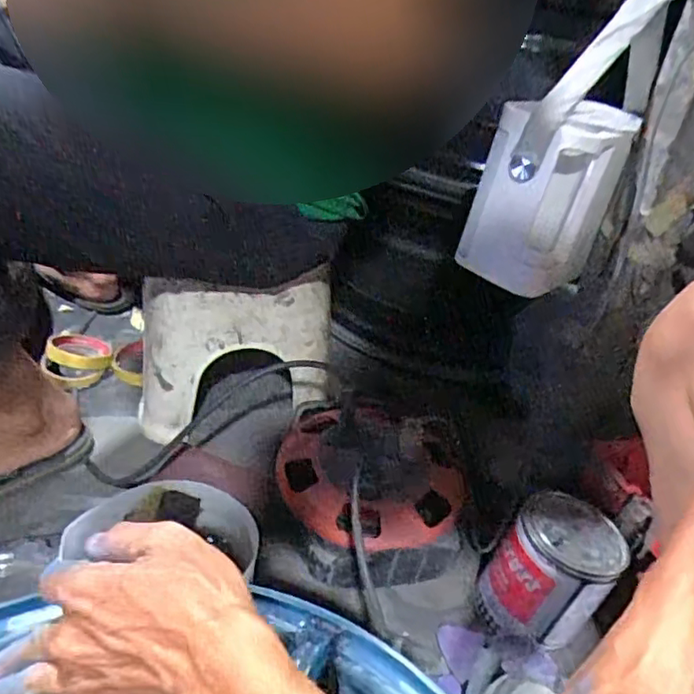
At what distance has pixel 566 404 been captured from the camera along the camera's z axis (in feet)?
2.232

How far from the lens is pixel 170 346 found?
0.715m

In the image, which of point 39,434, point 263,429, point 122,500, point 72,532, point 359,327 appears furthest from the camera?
point 359,327

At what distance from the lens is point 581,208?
1.930ft

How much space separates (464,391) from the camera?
0.962m

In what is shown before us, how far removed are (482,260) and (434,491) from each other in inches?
10.04

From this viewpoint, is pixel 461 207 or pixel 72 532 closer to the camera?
pixel 72 532

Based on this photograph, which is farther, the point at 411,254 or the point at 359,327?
the point at 359,327

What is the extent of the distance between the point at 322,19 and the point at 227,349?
15.04 inches

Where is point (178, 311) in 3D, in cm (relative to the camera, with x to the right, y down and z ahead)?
(-19.0, -3.9, 70.2)

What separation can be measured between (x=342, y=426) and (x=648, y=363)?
0.345m

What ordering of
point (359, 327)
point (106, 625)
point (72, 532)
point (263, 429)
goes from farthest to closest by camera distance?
point (359, 327) > point (263, 429) > point (72, 532) > point (106, 625)

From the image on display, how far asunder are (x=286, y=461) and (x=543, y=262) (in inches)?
13.04

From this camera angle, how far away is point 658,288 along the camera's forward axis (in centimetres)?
63.3

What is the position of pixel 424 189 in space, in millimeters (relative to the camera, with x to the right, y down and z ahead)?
(96, -195, 772)

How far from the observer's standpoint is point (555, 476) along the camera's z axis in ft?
2.289

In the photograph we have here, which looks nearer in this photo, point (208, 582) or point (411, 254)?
point (208, 582)

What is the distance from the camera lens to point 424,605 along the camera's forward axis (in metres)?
0.647

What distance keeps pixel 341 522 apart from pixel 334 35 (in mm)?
439

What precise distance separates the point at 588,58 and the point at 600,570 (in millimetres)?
452

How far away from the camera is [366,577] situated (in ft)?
2.011

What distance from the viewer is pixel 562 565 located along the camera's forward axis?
0.569 meters

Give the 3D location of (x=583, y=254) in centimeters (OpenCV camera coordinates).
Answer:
(24.1, -9.4, 63.5)
